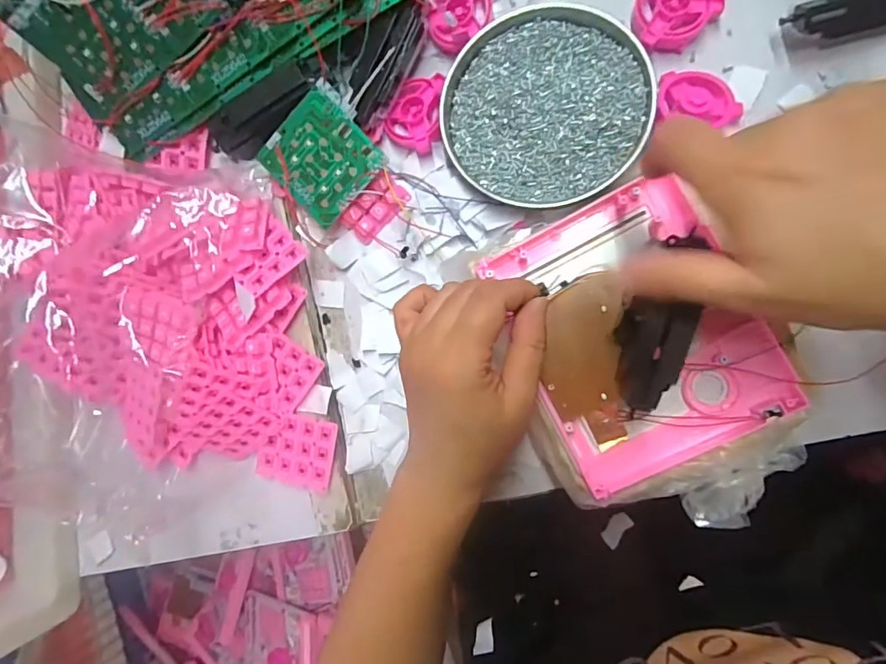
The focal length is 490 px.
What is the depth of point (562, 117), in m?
0.33
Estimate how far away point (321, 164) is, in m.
0.35
